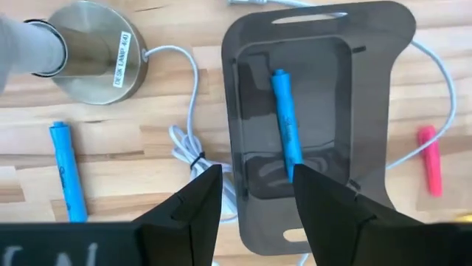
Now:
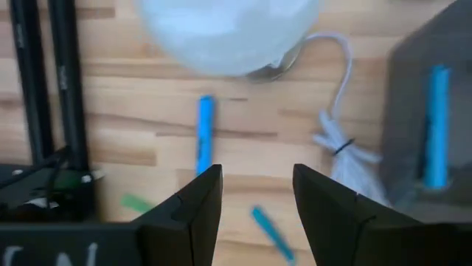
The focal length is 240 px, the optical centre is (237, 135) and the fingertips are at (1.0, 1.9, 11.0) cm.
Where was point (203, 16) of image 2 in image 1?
out of view
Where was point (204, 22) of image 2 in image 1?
out of view
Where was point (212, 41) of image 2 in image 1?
out of view
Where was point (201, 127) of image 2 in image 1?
[60, 155]
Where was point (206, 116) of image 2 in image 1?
[64, 142]
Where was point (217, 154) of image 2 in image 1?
[86, 180]
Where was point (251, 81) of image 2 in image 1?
[104, 101]
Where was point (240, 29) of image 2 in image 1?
out of view
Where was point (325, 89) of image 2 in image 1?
[179, 101]
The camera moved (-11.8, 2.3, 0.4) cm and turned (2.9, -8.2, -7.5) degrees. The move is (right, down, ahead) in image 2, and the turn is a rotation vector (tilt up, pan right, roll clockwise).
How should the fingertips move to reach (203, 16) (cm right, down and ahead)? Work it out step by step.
In image 1: out of view, so can't triangulate
Depth by eye ≈ 10.8 cm
Right of the camera = (x - centre x) · depth / focal length = (203 - 237) · 10.8 / 240 = -1.5 cm
Down from the camera = (y - centre y) · depth / focal length = (16 - 135) · 10.8 / 240 = -5.4 cm
From the fingertips = (right, down, depth) - fingertips = (-1.5, -5.4, 10.8) - (1.0, 1.9, 11.0) = (-2.5, -7.3, -0.2) cm
Would the fingertips close on that exact spot? no
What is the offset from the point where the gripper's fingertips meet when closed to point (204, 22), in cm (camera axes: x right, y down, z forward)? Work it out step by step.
In image 1: out of view, so can't triangulate
Depth by eye ≈ 10.8 cm
Right of the camera = (x - centre x) · depth / focal length = (204 - 237) · 10.8 / 240 = -1.5 cm
Down from the camera = (y - centre y) · depth / focal length = (22 - 135) · 10.8 / 240 = -5.1 cm
From the fingertips = (right, down, depth) - fingertips = (-1.5, -5.1, 10.8) - (1.0, 1.9, 11.0) = (-2.5, -7.0, -0.2) cm
Would the fingertips close on that exact spot? no
